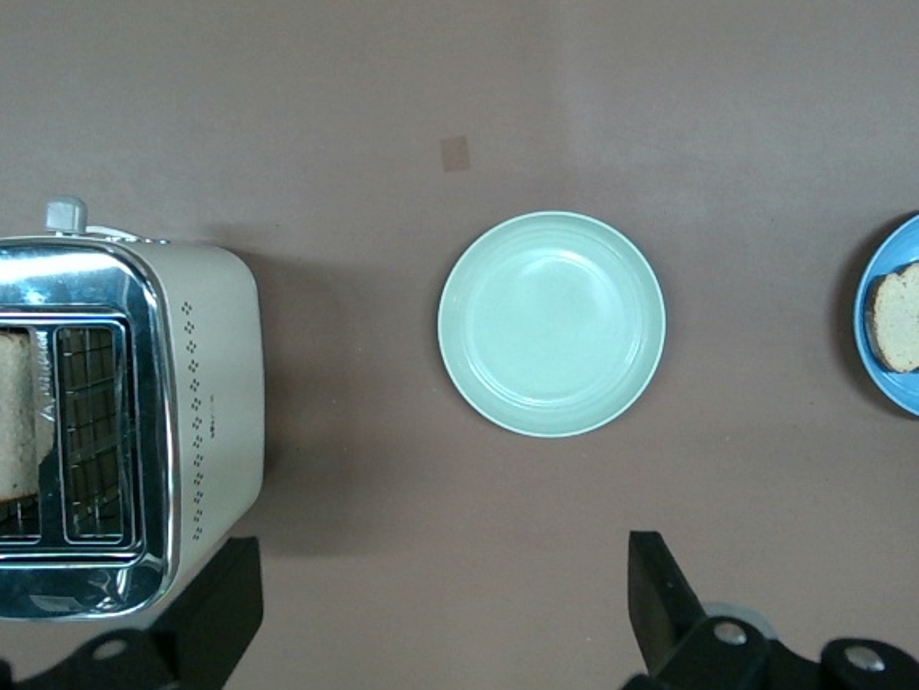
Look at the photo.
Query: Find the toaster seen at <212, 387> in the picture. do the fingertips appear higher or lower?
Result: lower
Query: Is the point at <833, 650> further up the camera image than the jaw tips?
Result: no
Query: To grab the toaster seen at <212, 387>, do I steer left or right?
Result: left
